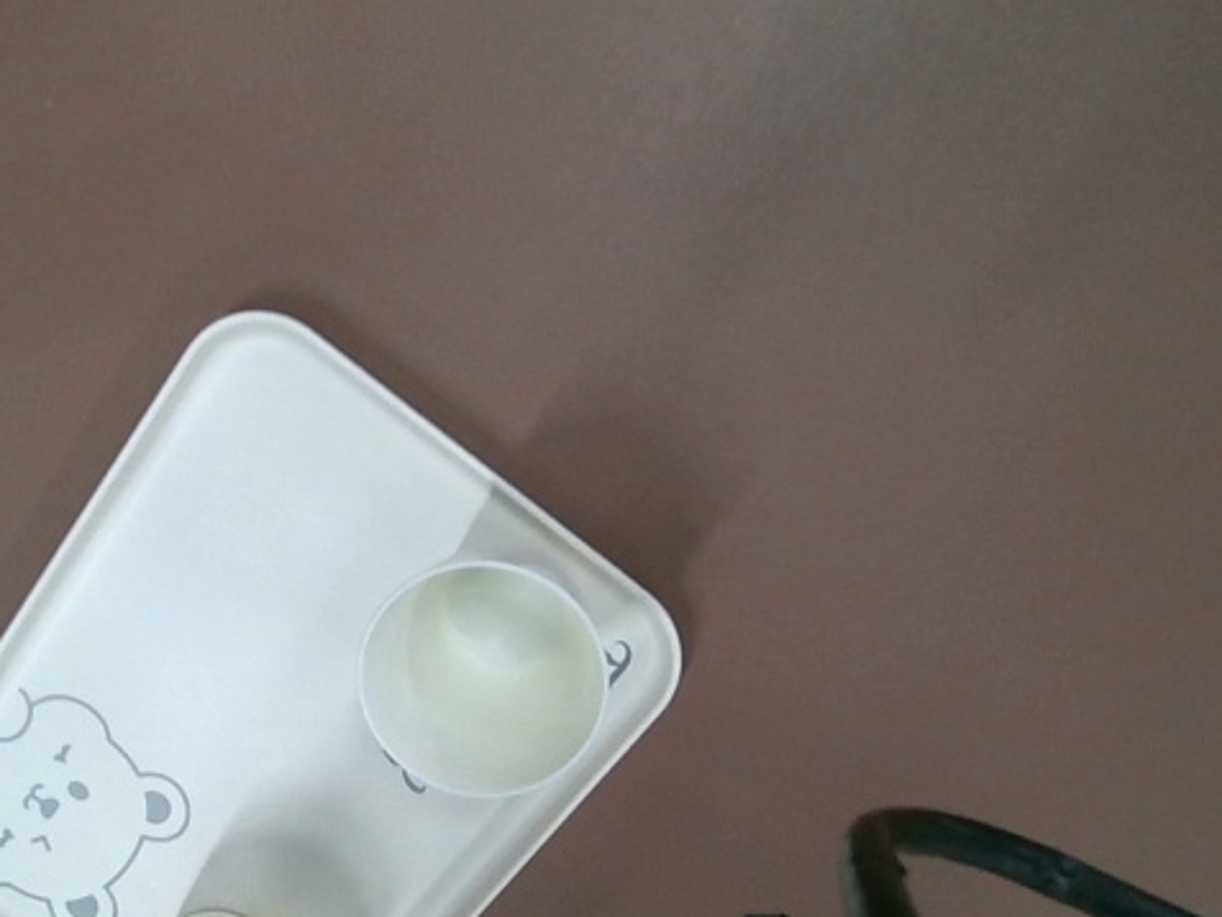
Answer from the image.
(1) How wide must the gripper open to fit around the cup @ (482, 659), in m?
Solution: 0.082 m
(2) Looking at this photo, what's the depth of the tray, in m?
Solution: 0.413 m
